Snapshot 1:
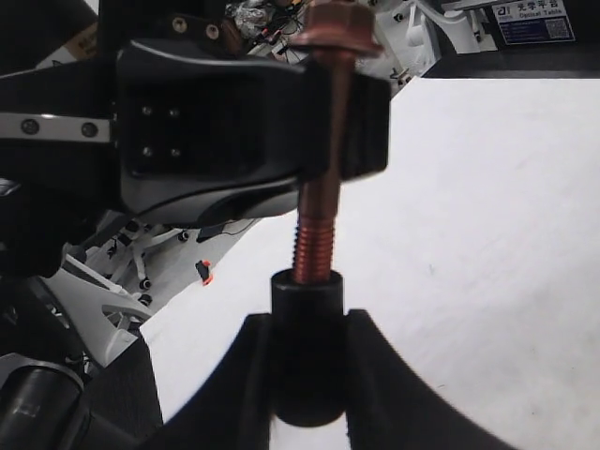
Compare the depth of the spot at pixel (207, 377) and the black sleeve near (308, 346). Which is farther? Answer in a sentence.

It would be the spot at pixel (207, 377).

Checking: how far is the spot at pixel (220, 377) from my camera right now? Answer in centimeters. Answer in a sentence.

I'd estimate 8.7 cm.

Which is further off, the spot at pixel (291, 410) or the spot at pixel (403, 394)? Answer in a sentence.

The more distant is the spot at pixel (291, 410).

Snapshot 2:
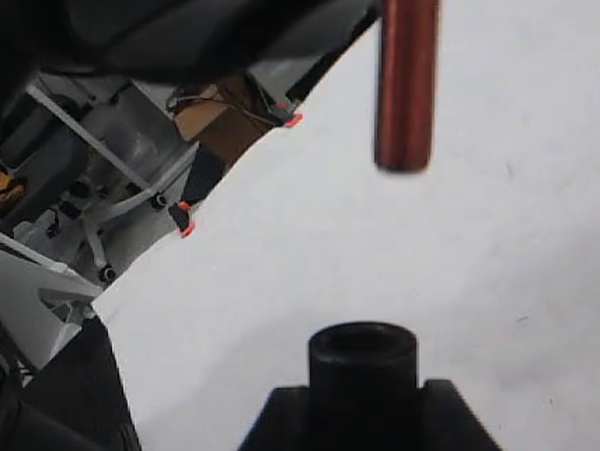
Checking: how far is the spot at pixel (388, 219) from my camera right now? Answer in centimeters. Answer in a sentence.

The spot at pixel (388, 219) sits about 46.4 cm away.

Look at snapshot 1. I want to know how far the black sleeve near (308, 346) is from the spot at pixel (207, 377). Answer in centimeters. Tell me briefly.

Close to 44.4 cm.

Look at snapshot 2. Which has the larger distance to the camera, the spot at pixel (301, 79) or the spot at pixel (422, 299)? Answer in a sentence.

The spot at pixel (301, 79) is deeper.

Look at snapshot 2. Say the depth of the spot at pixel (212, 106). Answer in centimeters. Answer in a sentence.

That's 226.9 cm.

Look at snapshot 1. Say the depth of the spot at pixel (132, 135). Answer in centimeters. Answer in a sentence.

That's 13.1 cm.

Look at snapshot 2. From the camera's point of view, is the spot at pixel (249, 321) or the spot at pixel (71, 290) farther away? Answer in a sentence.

The spot at pixel (71, 290) is deeper.

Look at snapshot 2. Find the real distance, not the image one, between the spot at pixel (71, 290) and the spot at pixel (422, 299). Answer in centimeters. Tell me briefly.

About 104.7 cm apart.

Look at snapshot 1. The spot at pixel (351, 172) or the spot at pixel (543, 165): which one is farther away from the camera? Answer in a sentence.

The spot at pixel (543, 165) is more distant.

